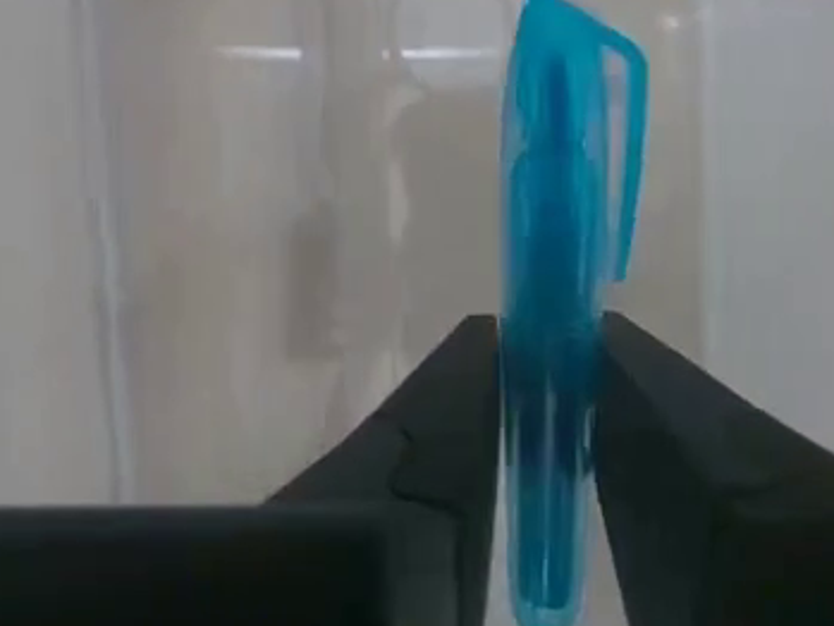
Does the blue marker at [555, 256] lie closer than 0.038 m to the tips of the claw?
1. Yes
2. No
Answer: 1
